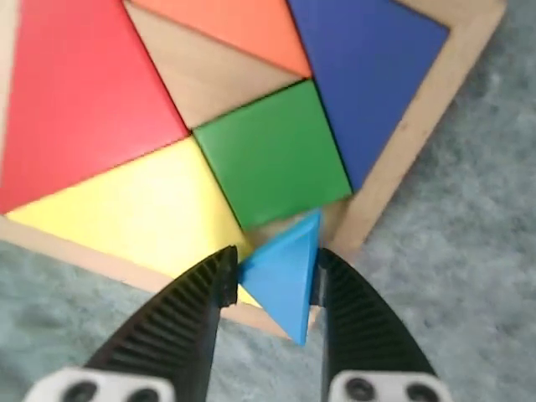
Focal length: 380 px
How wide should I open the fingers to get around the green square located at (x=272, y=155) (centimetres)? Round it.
around 4 cm

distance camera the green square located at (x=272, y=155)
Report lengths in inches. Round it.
around 5 in

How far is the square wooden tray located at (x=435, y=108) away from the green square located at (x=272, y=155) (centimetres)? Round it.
around 5 cm

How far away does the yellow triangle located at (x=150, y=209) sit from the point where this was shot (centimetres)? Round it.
around 13 cm

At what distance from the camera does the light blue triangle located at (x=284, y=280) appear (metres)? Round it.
around 0.12 m

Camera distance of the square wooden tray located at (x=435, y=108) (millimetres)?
around 105 mm

